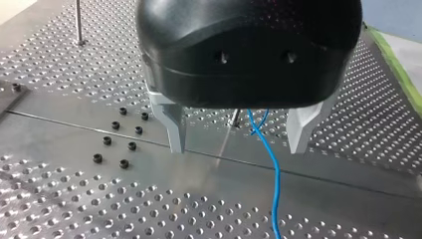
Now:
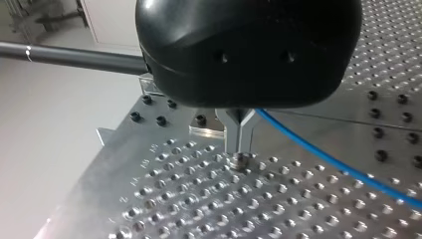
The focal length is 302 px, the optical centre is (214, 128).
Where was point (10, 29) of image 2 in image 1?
out of view
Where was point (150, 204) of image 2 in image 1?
out of view
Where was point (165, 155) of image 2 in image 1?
out of view
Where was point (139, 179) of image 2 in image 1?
out of view
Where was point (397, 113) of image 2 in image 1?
[135, 126]
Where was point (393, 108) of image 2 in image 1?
[134, 122]
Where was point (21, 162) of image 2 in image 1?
out of view
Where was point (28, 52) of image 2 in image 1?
out of view
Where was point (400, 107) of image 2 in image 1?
[140, 122]
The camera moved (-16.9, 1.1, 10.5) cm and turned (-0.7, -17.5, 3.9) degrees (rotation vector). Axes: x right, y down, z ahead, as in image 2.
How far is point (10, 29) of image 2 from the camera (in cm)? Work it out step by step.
Same point in image 1: out of view, so can't triangulate
Depth by eye ≈ 178.4 cm
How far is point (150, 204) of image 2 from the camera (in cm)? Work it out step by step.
Same point in image 1: out of view, so can't triangulate
Depth by eye ≈ 24.4 cm
